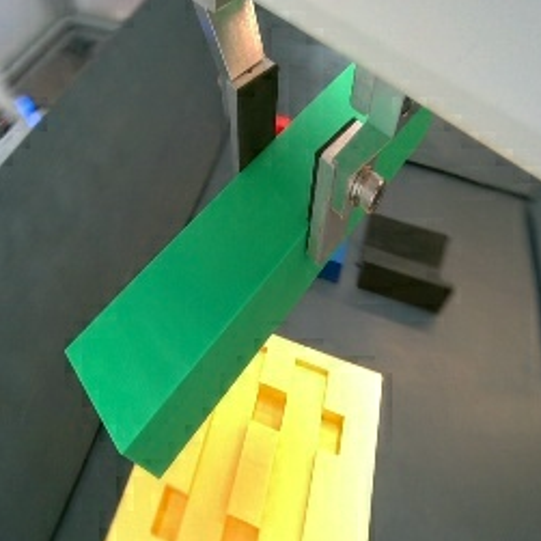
- the spot at 307,231 range from camera: 0.148 meters
- camera depth of the dark tabletop @ 104,188: 0.434 meters
- the spot at 186,147 camera range: 0.553 meters
- farthest of the spot at 67,421 and the spot at 304,279: The spot at 67,421
- shallower of the spot at 434,417 and the spot at 328,50: The spot at 434,417
- the spot at 386,455 depth (from camera): 0.394 meters
